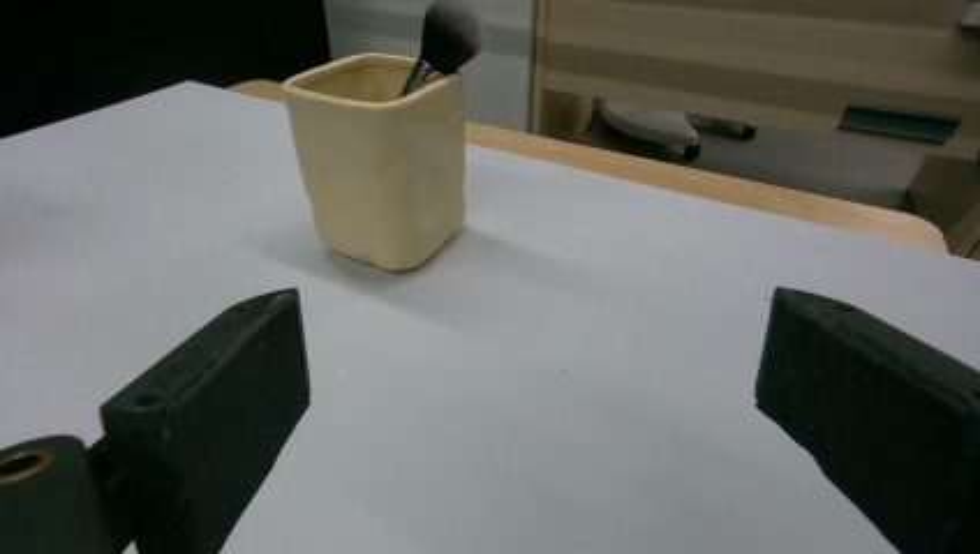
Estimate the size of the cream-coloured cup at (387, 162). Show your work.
Real size ≈ 14.0 cm
Endpoints: (366, 53), (408, 266)
Size in pixels = √((408 - 366)² + (266 - 53)²) = 217 px
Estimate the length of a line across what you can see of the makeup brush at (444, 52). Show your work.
Real size ≈ 2.7 cm
Endpoints: (421, 45), (467, 59)
Size in pixels = √((467 - 421)² + (59 - 45)²) = 48 px
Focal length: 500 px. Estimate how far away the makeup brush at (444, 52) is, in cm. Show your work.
Distance from the camera = focal length · real size / size in pixels = 500 · 2.7 / 48 = 28.1 cm
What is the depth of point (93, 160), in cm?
45.0
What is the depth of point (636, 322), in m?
0.288
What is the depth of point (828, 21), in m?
1.099
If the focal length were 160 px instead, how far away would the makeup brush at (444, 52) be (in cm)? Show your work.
Distance from the camera = focal length · real size / size in pixels = 160 · 2.7 / 48 = 9.0 cm
